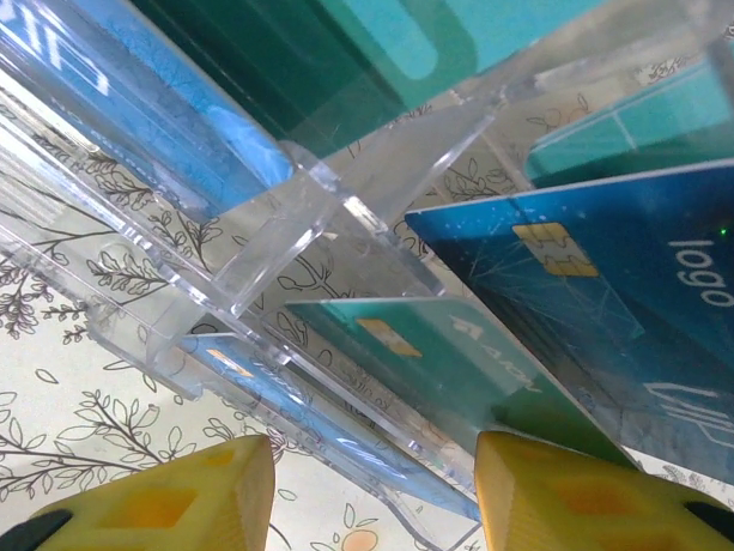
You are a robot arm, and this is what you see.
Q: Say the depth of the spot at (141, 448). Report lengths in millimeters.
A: 130 millimeters
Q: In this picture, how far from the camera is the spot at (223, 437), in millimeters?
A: 136 millimeters
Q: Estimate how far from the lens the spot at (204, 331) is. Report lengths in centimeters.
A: 12.5 centimeters
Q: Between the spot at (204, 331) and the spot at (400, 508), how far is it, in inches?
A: 3.7 inches
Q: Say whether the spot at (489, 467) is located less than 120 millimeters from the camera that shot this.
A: Yep
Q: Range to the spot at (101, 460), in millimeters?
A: 128 millimeters
